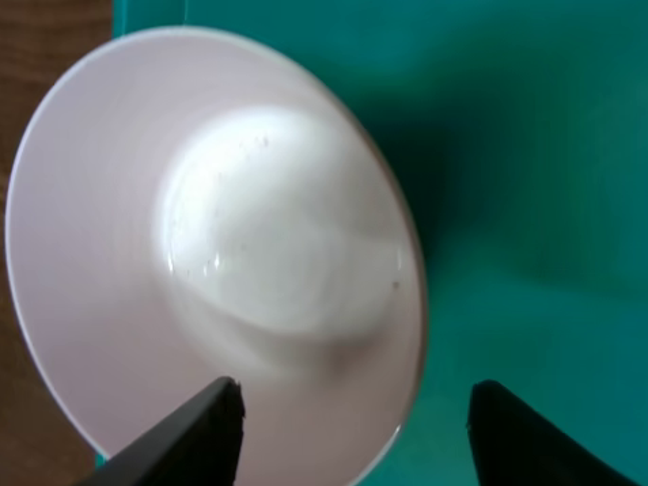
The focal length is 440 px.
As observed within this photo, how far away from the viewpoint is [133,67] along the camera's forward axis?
0.108 m

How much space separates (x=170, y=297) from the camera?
15.0cm

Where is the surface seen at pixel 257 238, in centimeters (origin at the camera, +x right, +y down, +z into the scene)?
(-2.1, -0.2, 14.5)

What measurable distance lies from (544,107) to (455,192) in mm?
32

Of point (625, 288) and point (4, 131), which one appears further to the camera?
point (4, 131)

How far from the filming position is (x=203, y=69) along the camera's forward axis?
10.9 centimetres

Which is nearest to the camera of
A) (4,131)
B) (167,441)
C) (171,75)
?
(167,441)

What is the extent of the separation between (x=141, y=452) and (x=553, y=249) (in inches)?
4.28

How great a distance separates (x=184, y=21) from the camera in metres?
0.148

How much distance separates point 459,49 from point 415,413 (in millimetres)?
113

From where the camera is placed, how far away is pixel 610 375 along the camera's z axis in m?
0.119

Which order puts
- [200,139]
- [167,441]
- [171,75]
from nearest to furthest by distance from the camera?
[167,441]
[171,75]
[200,139]

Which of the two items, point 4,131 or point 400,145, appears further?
point 4,131

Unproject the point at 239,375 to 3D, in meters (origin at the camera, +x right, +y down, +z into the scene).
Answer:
(-0.027, 0.044, 0.147)

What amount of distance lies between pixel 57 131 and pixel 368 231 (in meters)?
0.087

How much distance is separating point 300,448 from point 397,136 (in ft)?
0.305

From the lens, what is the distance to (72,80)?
0.356 ft

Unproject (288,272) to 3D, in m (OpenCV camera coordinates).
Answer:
(-0.011, 0.009, 0.144)

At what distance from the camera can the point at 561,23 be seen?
10.8cm

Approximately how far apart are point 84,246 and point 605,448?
16.5 cm

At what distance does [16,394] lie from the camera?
8.82 inches

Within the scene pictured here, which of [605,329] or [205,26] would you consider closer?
[605,329]

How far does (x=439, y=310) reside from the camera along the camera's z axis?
0.440ft
